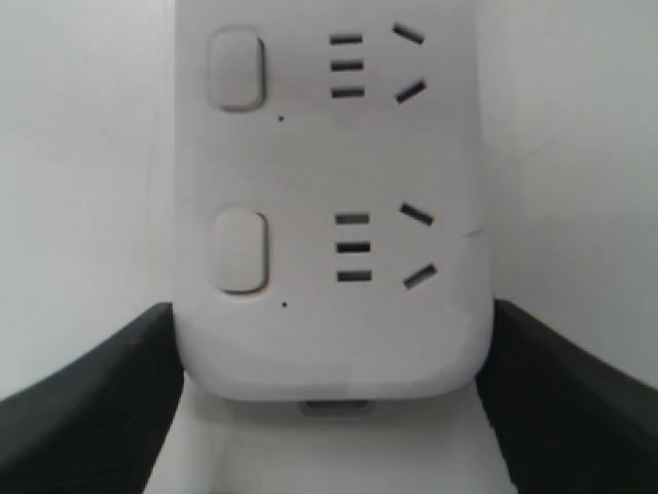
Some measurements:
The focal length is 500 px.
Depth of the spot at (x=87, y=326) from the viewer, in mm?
140 mm

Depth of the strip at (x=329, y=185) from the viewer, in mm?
106 mm

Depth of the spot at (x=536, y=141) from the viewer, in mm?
141 mm

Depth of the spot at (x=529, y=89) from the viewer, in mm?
143 mm

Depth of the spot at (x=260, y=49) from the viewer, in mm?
111 mm

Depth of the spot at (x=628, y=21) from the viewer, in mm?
145 mm

